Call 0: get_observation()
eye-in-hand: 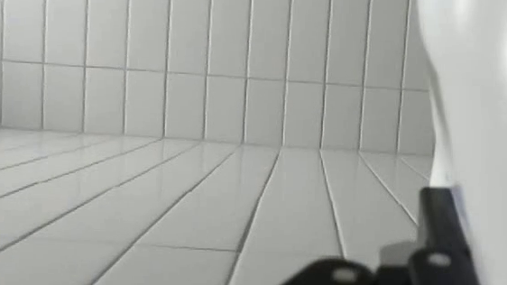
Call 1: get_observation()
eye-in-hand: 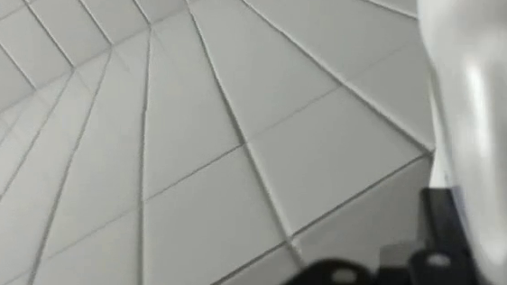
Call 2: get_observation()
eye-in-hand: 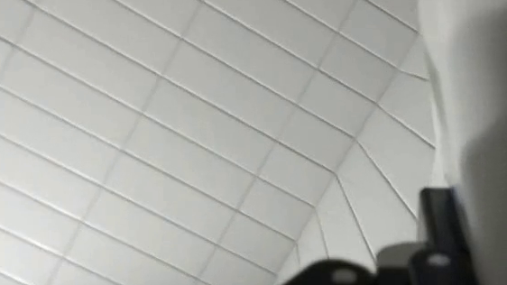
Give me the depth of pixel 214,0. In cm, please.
Pixel 214,0 sits about 108.0 centimetres away.
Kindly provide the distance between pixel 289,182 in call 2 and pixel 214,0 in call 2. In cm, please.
About 31.9 centimetres.
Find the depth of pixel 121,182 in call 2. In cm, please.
112.4 centimetres from the camera.
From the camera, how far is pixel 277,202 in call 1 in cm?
Looks like 31.8 centimetres.
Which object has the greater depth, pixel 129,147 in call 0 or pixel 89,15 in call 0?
That's pixel 89,15 in call 0.
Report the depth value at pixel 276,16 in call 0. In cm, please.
It's about 117.2 centimetres away.
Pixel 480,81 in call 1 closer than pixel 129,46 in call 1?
Yes
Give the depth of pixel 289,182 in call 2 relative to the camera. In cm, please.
I'd say 112.6 centimetres.
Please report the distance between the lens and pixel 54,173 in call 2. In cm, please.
The depth is 111.9 centimetres.
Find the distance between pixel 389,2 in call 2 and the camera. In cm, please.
Its depth is about 107.7 centimetres.
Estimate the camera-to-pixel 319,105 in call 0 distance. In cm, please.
About 117.9 centimetres.
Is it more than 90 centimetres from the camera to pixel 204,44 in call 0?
Yes
